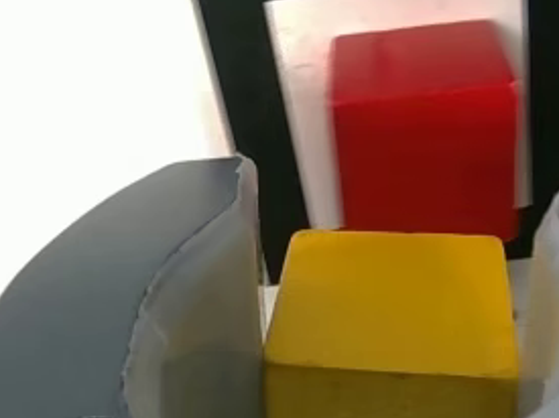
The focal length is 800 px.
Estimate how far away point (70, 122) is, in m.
0.222
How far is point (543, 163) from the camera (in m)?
0.214
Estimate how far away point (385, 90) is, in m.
0.168
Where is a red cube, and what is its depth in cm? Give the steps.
Location: (423, 96)
Opposite edges: (334, 129), (517, 129)
Span in pixels = 517 - 334 = 183 px
Physical span ≈ 3.8 cm
Depth = focal length * physical span / span in pixels = 800 * 3.8 / 183 = 16.6 cm
